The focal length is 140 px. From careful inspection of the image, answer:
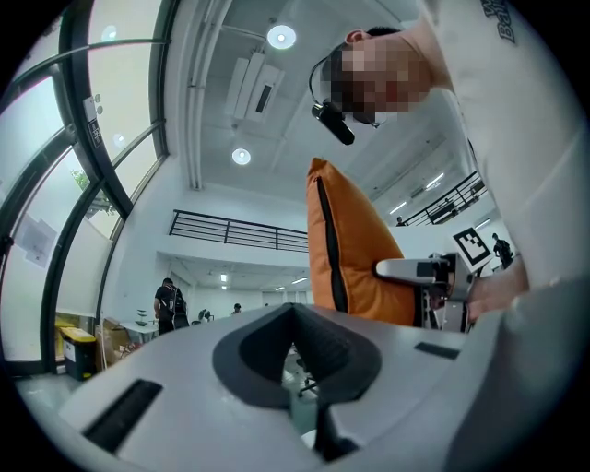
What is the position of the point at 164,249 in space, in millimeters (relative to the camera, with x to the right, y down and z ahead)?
(-3157, 332, 2655)

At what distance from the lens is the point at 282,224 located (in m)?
4.88

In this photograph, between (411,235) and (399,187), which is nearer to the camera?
(411,235)

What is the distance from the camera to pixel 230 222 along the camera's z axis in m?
4.01

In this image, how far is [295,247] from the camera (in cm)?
466.7

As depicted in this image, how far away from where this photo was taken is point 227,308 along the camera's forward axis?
649.3 cm

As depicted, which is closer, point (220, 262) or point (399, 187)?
point (220, 262)

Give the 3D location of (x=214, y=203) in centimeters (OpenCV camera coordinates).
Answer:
(-257.0, -104.7, 405.9)

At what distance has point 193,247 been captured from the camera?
9.998 feet

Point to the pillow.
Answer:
(355, 259)

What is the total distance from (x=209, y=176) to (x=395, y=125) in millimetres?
7048

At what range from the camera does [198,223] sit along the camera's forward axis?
11.520ft

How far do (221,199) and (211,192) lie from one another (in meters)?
0.48

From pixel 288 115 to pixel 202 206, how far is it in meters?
3.87

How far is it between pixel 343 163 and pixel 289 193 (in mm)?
2567

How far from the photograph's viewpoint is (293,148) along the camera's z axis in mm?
4525

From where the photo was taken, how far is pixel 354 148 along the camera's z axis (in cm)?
459.5

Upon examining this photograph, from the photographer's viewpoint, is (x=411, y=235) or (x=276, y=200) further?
(x=276, y=200)
